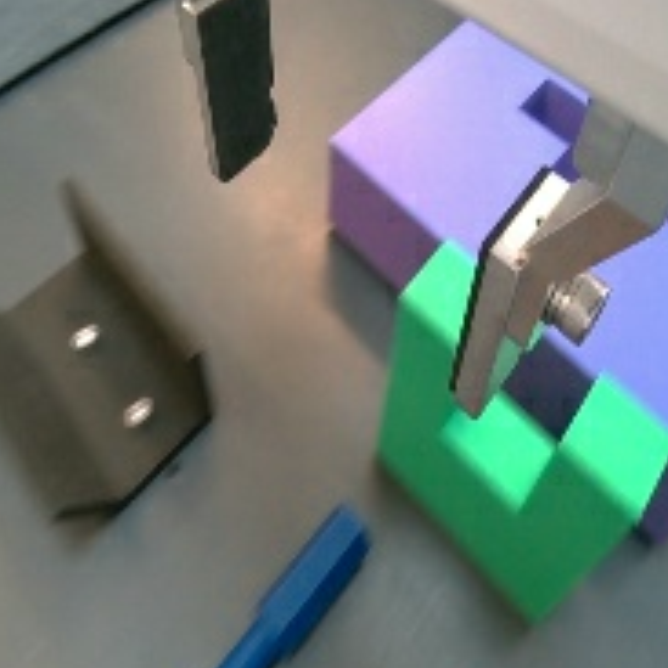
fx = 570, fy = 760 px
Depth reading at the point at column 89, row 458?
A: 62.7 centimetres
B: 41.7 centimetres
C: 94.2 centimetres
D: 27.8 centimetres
D: 27.8 centimetres
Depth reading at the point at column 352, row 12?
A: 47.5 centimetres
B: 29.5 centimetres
A: 47.5 centimetres
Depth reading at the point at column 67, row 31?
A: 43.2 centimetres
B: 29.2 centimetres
A: 43.2 centimetres
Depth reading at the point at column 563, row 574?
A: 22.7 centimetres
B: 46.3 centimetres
A: 22.7 centimetres
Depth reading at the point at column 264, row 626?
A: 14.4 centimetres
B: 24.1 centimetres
B: 24.1 centimetres
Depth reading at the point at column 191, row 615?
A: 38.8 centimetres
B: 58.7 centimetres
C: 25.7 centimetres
C: 25.7 centimetres
